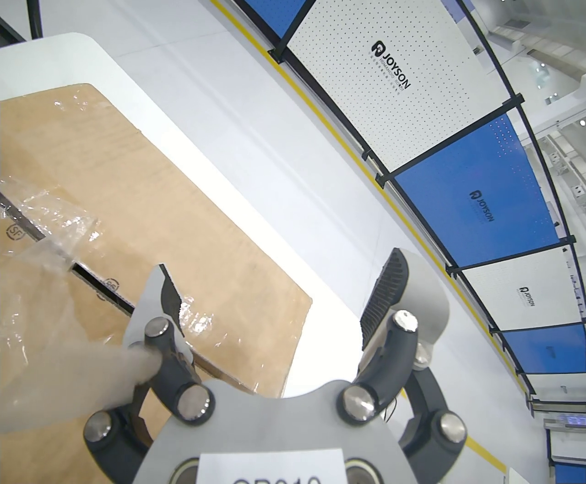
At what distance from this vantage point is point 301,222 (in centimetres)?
135.4

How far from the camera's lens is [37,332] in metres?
0.120

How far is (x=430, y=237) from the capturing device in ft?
7.646

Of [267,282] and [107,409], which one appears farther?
[267,282]

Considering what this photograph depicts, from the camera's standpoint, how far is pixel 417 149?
6.009 feet

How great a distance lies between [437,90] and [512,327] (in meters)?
2.971

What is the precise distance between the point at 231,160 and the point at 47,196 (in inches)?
44.51

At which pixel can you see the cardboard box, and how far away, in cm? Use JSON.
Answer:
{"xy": [138, 184], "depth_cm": 17.8}

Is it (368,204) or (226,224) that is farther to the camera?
(368,204)

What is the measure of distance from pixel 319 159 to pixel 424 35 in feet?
3.556

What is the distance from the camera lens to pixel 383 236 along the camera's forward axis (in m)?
1.825

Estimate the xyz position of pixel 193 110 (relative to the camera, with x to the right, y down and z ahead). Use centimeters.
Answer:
(-47.2, -70.8, 113.6)

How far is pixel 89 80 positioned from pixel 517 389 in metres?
4.786

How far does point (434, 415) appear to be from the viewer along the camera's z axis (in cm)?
6.3

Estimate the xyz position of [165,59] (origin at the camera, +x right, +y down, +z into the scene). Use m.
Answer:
(-0.635, -1.006, 1.126)

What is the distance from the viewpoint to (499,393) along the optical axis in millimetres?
2340

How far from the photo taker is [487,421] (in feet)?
6.739

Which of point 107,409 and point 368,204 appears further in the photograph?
point 368,204
